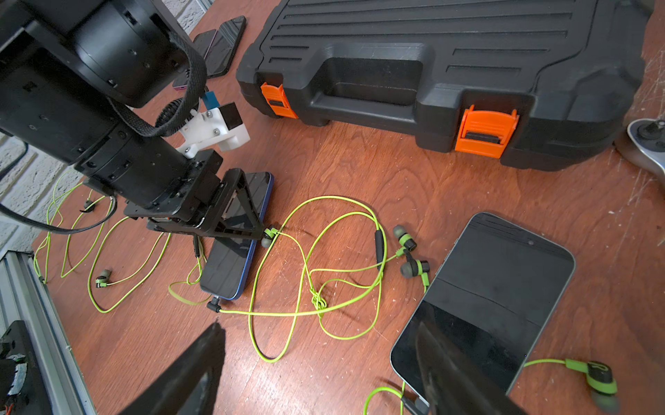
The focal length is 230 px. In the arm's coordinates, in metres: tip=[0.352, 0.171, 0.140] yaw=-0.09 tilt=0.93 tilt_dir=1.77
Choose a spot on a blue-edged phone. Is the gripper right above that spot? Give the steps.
Blue-edged phone: at (232, 254)
Where the gripper would land: (374, 325)
Offset right in the picture ≈ -0.156 m
Offset up in the picture ≈ 0.067 m
Picture right, in the arm's axes = (cos(yaw), sin(yaw)) = (cos(-0.09), sin(-0.09)) = (0.996, -0.090)
Picture up, in the arm's axes = (-sin(yaw), cos(yaw)) = (0.090, 0.996)
Move = offset right × picture right + offset up × picture up = -0.156 × (0.996, -0.090) + 0.067 × (0.090, 0.996) = (-0.149, 0.081) m
New position = tip + move = (0.352, 0.171) + (-0.149, 0.081) = (0.203, 0.252) m
Distance to move = √((-0.149)² + 0.081²) = 0.170 m
Lined up (within 0.02 m)? 0.170 ≥ 0.02, so no
